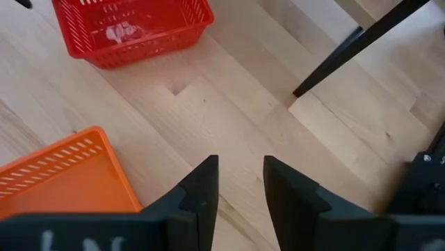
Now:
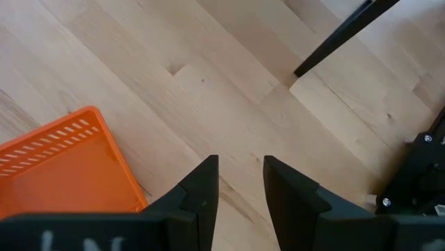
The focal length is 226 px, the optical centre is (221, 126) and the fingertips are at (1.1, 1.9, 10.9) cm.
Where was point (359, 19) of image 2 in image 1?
[356, 43]
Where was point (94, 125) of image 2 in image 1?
[97, 144]
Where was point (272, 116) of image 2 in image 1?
[272, 135]
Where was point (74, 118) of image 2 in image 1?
[79, 137]
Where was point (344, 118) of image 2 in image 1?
[343, 137]
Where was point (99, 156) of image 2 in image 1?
[102, 174]
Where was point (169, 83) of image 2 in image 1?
[172, 103]
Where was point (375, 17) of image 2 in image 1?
[371, 42]
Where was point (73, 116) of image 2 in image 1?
[78, 135]
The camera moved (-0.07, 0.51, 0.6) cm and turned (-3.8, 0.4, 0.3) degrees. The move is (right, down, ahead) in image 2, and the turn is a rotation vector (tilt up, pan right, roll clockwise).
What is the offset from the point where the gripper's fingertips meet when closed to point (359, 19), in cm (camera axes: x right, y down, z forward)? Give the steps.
In image 1: (356, 43)
Lens distortion: small
Corrected for the turn = (356, 43) rotated by (3.8, -0.4, -0.3) degrees = (357, 25)
Disparity in y = 25 − 19 = 6 px, too small to triangulate
Depth by eye ≈ 18.4 cm
Right of the camera ≈ 11.4 cm
Down from the camera ≈ -8.8 cm
From the fingertips = (right, down, depth) − fingertips = (11.4, -8.8, 18.4) − (1.1, 1.9, 10.9) = (10.3, -10.7, 7.5) cm
Is that point where the fingertips would close? no
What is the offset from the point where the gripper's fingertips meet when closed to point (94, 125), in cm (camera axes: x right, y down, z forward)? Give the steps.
In image 1: (97, 144)
Lens distortion: small
Corrected for the turn = (97, 144) rotated by (3.8, -0.4, -0.3) degrees = (95, 130)
Disparity in y = 130 − 125 = 5 px, too small to triangulate
Depth by eye ≈ 22.4 cm
Right of the camera = (x − centre x) × depth ÷ focal length = (94 − 221) × 22.4 ÷ 226 = -12.6 cm
Down from the camera = (y − centre y) × depth ÷ focal length = (125 − 126) × 22.4 ÷ 226 = -0.1 cm
From the fingertips = (right, down, depth) − fingertips = (-12.6, -0.1, 22.4) − (1.1, 1.9, 10.9) = (-13.7, -2.0, 11.5) cm
Is that point where the fingertips would close? no
